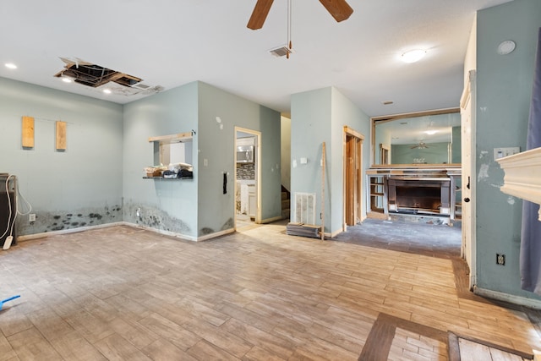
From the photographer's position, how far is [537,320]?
1.92m

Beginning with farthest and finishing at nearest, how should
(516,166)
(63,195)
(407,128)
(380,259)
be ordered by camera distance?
(407,128)
(63,195)
(380,259)
(516,166)

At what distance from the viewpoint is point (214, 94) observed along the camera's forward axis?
452 cm

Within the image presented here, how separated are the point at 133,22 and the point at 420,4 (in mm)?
2884

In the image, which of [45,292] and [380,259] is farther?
[380,259]

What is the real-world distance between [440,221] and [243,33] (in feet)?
18.8

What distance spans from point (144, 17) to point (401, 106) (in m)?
5.47

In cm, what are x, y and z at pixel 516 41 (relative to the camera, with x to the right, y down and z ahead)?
(225, -127, 221)

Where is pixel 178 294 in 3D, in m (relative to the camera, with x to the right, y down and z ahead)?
(-0.88, 1.10, 2.34)

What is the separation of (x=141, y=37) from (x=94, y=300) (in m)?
2.86

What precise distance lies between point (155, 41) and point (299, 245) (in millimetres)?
3476

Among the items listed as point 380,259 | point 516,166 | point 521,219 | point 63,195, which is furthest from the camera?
point 63,195

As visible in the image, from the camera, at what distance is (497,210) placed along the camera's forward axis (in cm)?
228

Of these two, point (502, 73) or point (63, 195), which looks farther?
point (63, 195)

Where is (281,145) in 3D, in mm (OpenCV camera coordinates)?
(298, -977, 6840)

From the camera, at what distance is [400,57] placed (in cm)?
334

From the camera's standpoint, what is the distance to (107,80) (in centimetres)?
421

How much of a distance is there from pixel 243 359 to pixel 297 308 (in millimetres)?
708

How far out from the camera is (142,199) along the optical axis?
5191 millimetres

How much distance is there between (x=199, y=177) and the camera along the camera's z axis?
14.0ft

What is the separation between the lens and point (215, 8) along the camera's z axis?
7.66ft

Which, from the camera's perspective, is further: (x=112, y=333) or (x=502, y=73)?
(x=502, y=73)

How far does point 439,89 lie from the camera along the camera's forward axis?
14.9 ft
